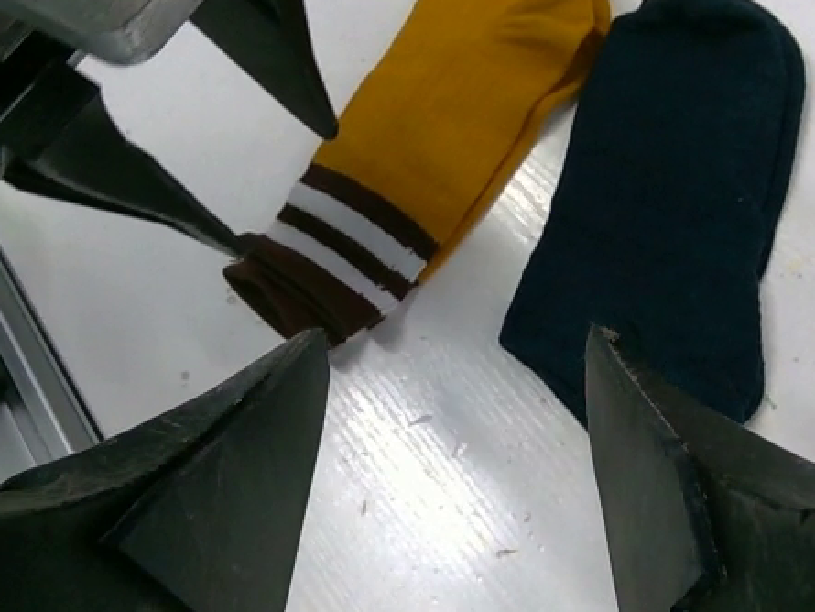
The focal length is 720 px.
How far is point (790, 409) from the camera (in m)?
0.250
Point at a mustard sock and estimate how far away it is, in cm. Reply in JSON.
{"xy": [502, 35], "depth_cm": 31.6}
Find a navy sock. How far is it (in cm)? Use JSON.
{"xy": [652, 251], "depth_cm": 26.8}
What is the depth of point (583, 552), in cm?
25.3
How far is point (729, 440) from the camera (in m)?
0.089
